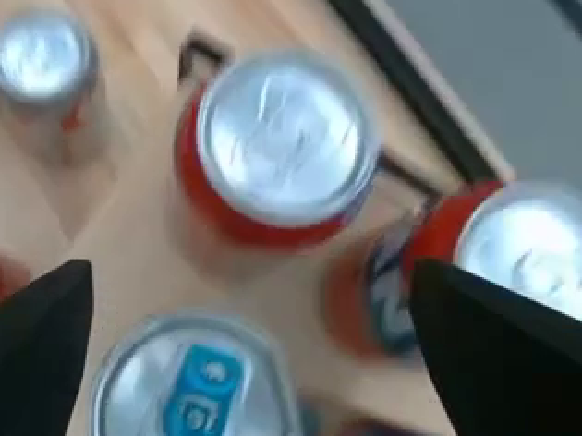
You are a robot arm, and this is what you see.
Could you figure out which of the spot at (237, 248) and the spot at (545, 141) is farther away? Reply in plain English.

The farther one is the spot at (545, 141).

Tell me which of the spot at (139, 193) and the spot at (265, 385) is more distant from the lens. Reply in plain English.

The spot at (139, 193), I'd say.

I'm trying to tell which is farther from the camera, the spot at (346, 387) or the spot at (477, 61). Reply in plain English.

I think the spot at (477, 61).

depth of the spot at (557, 78)
(Unit: cm) Reply in plain English.

Looks like 154.1 centimeters.

